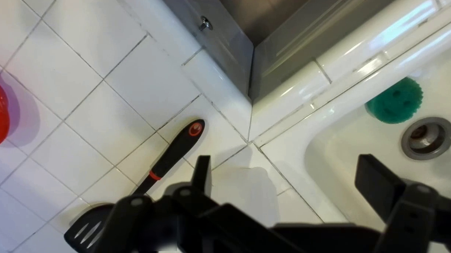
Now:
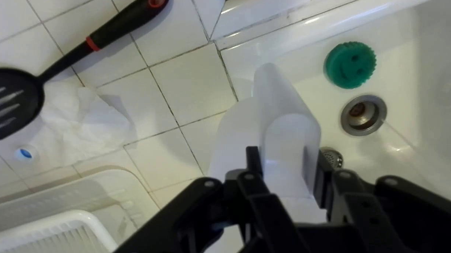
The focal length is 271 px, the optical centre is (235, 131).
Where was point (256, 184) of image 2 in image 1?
on the gripper
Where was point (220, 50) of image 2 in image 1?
[260, 147]
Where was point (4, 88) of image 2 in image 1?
[100, 222]
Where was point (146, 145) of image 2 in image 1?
hidden
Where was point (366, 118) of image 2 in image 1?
[431, 138]
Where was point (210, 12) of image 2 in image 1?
[241, 121]
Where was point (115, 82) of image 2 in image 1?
hidden
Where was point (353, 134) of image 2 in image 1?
[421, 158]
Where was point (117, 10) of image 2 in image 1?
[168, 142]
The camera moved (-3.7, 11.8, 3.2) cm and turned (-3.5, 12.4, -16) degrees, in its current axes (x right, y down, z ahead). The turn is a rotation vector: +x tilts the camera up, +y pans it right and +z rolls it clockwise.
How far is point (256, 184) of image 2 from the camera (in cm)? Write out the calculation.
Match in image 1: it moves with the camera, so can't triangulate
Depth by eye ≈ 12.0 cm
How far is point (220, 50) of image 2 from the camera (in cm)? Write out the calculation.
Match in image 1: (260, 147)
Lens distortion: small
Corrected for the turn = (260, 147) rotated by (3.5, -12.4, 16) degrees = (199, 129)
Parallax in y = 129 - 50 = 79 px
Pixels from centre = 129 - 131 = -2 px
Depth = (focal length × move down - pixels from centre × move ahead) / parallax = (271 × 11.8 - (-2) × 3.2) / 79 = (3197.8 - (-6.4)) / 79 = 3204.2 / 79 = 40.6 cm
